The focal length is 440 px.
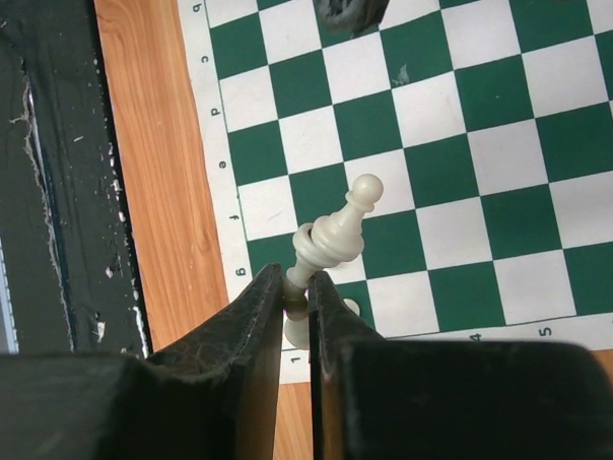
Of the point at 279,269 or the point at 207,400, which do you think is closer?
the point at 207,400

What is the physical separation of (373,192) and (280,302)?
0.045 metres

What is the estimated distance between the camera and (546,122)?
9.32 inches

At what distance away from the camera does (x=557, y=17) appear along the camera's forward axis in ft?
0.769

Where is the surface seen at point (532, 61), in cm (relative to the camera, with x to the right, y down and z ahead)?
(12.6, -9.4, 23.8)

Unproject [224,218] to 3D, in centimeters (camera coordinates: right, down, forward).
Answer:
(-5.5, -0.8, 29.6)

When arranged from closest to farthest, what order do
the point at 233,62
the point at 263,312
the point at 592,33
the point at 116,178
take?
the point at 263,312, the point at 592,33, the point at 233,62, the point at 116,178

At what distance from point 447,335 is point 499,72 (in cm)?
15.4

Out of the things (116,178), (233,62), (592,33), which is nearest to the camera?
(592,33)

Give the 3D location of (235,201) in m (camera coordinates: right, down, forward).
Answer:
(-0.047, -0.019, 0.293)

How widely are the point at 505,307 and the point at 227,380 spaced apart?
22.2 centimetres

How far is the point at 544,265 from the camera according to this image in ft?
0.781

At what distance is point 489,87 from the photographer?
0.245 metres

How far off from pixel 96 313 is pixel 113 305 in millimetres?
15

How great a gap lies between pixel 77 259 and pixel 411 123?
264 millimetres

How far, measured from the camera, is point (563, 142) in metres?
0.234

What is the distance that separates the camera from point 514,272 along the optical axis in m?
0.243

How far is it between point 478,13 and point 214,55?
0.556 feet

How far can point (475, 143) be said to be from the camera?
0.248 meters

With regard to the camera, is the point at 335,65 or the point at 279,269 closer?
the point at 279,269

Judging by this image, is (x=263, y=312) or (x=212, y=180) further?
(x=212, y=180)

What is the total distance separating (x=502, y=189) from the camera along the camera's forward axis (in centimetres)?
24.4

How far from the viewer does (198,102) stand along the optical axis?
0.986 feet
